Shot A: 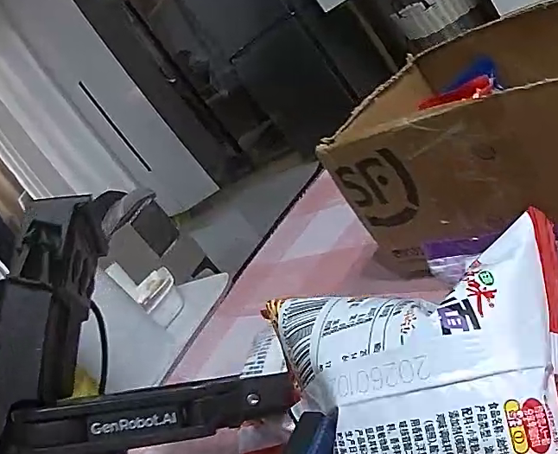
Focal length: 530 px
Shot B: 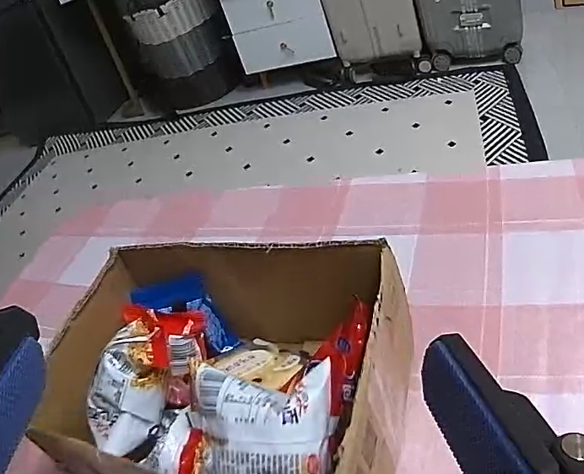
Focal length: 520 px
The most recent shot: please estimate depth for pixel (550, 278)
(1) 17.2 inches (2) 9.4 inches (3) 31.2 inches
1

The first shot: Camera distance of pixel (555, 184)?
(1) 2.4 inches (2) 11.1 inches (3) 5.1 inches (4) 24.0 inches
2

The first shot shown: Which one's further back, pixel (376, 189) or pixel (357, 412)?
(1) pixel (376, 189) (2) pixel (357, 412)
1

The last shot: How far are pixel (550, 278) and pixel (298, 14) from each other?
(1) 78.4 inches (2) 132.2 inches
1

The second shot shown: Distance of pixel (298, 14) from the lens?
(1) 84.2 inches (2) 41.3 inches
1

